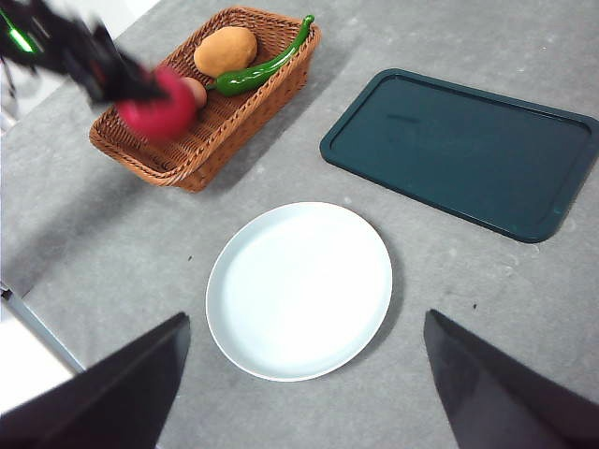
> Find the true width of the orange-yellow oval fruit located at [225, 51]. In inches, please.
2.3 inches.
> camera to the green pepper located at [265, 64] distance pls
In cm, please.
55.7 centimeters.
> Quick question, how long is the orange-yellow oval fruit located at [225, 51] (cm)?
9.1 centimeters.
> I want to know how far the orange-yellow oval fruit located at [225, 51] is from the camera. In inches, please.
22.6 inches.
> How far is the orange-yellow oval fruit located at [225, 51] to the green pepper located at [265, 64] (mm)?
63 millimeters.
